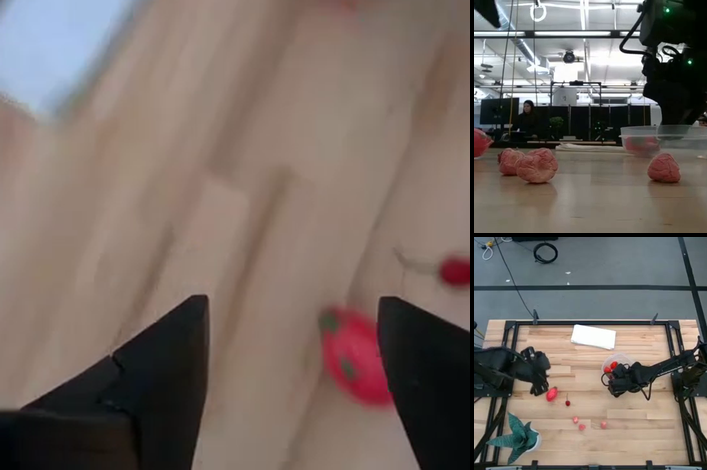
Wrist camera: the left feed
Measured along the approach axis, the fingertips are short of the red fruit seen at (359,359) by 149 mm.
To center on the red fruit seen at (359,359), the arm must translate right.
